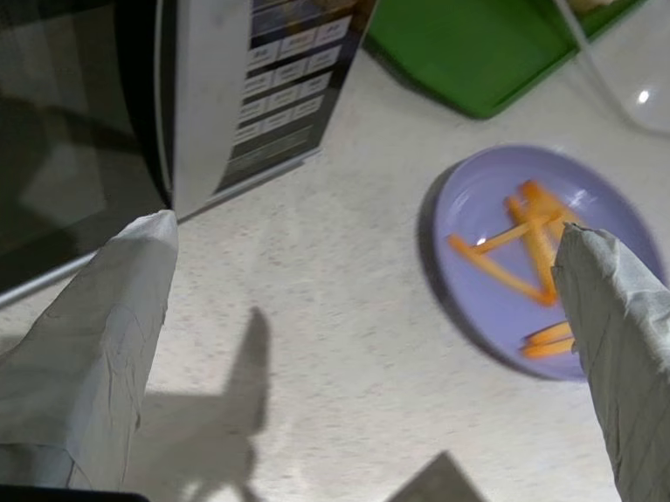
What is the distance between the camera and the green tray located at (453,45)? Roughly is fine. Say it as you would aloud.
fifty centimetres
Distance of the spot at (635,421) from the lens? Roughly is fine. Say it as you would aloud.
ten centimetres
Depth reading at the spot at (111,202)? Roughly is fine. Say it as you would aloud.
thirty-one centimetres
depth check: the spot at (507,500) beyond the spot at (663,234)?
no
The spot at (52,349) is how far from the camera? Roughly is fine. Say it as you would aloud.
eight centimetres
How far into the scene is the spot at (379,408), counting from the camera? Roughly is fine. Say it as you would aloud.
thirty-five centimetres
